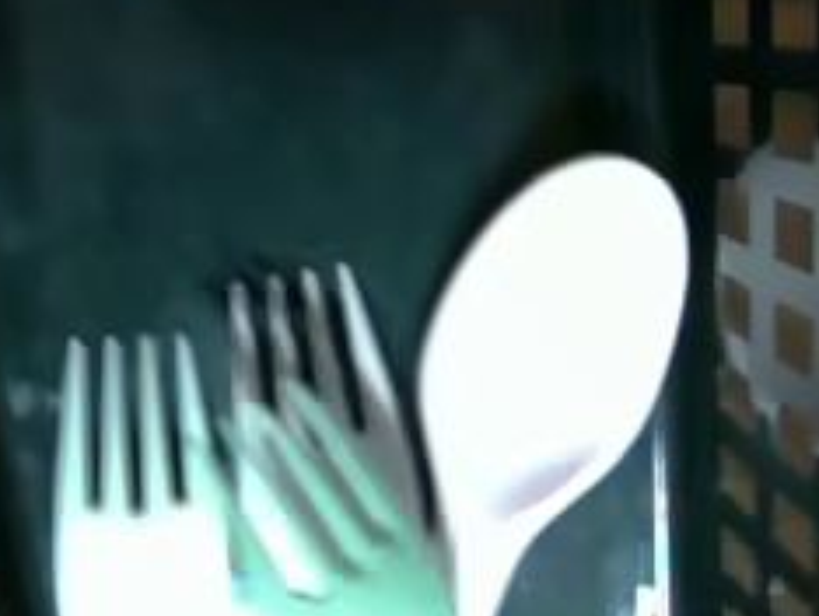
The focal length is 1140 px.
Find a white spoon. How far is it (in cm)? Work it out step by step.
Location: (547, 355)
Edges: (424, 343), (610, 467)
Apparent span = sqrt((610 - 424)^2 + (467 - 343)^2) = 224 px
True span ≈ 3.3 cm
Depth = focal length * true span / apparent span = 1140 * 3.3 / 224 = 16.8 cm
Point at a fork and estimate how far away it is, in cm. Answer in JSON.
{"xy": [141, 575], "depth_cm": 16.8}
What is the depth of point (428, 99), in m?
0.157
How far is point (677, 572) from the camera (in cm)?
17.7
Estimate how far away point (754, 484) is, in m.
0.151
